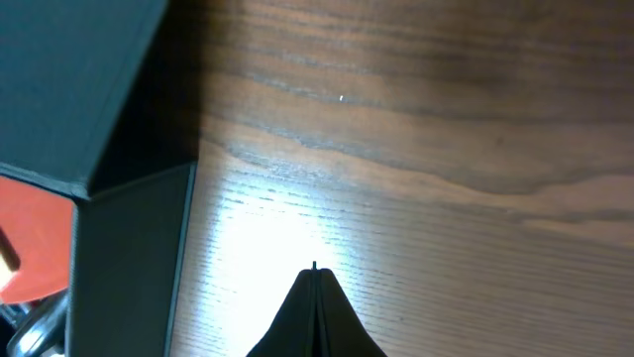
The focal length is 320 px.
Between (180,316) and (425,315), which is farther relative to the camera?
(180,316)

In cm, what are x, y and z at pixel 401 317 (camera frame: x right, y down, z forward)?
(5.4, 8.6, 19.6)

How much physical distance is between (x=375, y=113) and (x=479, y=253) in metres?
0.098

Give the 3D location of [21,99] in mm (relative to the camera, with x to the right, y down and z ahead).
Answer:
(-115, -30, 125)

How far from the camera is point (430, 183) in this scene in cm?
17.5

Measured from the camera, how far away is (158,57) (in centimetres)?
18.4

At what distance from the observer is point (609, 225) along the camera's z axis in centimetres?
16.5

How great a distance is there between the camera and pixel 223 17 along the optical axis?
17.3 centimetres

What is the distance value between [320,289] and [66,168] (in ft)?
0.345

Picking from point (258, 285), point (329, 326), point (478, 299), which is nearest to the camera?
point (329, 326)

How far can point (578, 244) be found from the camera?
0.556 feet

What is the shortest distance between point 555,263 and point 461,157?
0.079 meters

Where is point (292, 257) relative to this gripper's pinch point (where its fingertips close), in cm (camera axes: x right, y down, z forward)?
(-1.3, 1.5, 10.4)

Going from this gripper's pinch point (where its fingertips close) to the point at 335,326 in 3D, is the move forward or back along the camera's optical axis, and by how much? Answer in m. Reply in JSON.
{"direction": "back", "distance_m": 0.034}

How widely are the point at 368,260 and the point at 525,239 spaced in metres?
0.086

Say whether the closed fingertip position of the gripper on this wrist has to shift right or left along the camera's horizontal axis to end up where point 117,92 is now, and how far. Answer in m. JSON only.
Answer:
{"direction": "left", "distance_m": 0.076}

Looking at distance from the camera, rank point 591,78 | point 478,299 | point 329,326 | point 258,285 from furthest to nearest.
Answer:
point 258,285 → point 478,299 → point 591,78 → point 329,326

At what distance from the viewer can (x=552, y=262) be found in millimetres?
174

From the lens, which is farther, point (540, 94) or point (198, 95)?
point (198, 95)

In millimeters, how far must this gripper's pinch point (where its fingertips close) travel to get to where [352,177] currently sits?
96

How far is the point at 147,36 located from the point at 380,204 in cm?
13.8

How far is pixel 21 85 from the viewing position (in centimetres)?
12.6

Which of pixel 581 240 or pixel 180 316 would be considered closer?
pixel 581 240

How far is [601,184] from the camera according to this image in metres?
0.161

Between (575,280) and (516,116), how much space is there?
97 mm

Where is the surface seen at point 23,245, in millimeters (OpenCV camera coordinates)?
(-161, 38, 176)

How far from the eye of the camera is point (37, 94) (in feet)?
0.410
